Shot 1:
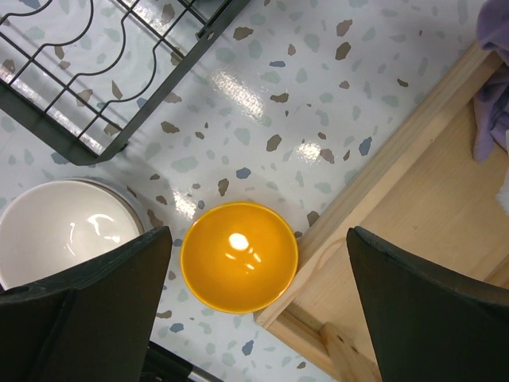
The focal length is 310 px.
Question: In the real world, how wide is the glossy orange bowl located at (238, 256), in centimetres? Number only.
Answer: 11.1

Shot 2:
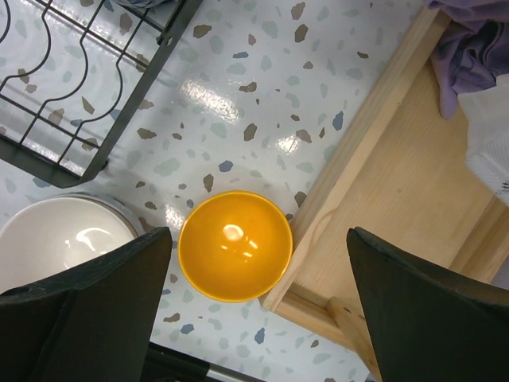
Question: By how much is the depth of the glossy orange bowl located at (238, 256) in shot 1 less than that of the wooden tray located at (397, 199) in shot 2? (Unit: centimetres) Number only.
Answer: 5.2

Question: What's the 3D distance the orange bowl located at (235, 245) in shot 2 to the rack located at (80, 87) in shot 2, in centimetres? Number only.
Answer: 22.3

